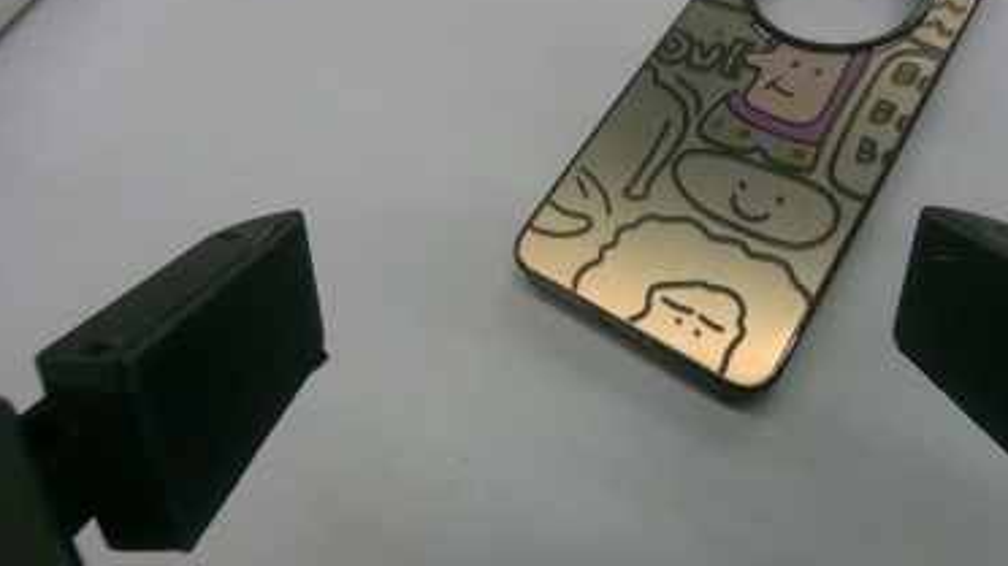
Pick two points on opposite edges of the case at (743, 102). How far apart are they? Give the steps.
Actual span ≈ 7.9 cm
Endpoints: (655, 49), (880, 185)
Span in the image = √((880 − 655)² + (185 − 49)²) = 263 px
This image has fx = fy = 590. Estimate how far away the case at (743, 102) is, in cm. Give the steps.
Distance from the camera = focal length × actual span ÷ span in the image = 590 × 7.9 ÷ 263 = 17.7 cm
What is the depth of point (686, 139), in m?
0.171
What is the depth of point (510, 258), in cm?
17.6
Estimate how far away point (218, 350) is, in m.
0.065
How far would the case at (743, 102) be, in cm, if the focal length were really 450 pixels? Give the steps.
Distance from the camera = focal length × actual span ÷ span in the image = 450 × 7.9 ÷ 263 = 13.5 cm
